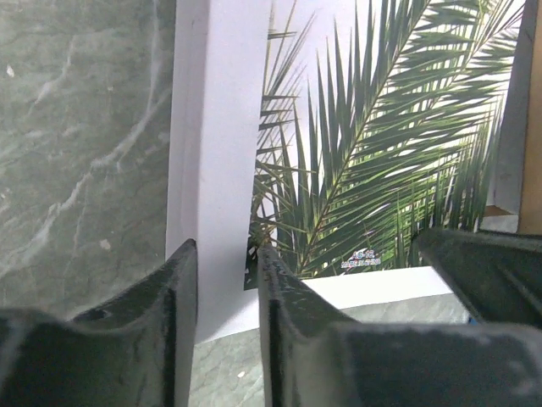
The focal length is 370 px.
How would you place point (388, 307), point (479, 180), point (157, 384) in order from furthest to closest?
point (388, 307) > point (479, 180) > point (157, 384)

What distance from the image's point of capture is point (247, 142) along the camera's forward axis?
0.133 m

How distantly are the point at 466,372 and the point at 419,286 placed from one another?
183mm

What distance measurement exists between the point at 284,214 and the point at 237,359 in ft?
0.327

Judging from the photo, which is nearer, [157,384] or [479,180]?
[157,384]

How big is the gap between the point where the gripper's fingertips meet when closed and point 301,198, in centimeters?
3.5

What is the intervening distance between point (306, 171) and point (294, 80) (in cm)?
3.5

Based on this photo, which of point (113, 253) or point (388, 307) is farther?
point (388, 307)

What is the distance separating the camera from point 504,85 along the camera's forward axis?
18.7 centimetres

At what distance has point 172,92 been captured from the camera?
15.6cm

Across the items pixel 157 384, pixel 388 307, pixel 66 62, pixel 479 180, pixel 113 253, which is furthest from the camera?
pixel 388 307

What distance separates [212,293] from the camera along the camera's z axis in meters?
0.145

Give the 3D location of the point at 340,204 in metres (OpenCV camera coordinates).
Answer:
(0.030, 0.001, 0.162)

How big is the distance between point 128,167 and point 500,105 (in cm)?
18.2

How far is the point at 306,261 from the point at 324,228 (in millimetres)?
16

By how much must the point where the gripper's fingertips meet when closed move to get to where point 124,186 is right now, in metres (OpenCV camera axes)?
(-0.047, -0.026, 0.005)

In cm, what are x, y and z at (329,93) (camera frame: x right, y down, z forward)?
(2.3, -4.3, 14.5)

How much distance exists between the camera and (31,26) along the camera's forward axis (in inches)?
4.99

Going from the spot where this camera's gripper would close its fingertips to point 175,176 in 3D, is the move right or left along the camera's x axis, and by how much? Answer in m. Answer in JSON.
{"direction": "left", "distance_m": 0.027}

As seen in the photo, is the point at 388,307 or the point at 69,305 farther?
the point at 388,307

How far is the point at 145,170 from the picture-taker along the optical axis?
157 millimetres

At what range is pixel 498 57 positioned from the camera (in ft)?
0.589

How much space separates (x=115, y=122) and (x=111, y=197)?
32 mm

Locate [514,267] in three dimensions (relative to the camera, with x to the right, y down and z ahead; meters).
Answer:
(0.105, 0.028, 0.164)

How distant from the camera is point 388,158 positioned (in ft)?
0.551

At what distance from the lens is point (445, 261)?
0.603 ft

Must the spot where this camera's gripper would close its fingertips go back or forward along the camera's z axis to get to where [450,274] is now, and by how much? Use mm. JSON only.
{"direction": "forward", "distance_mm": 34}
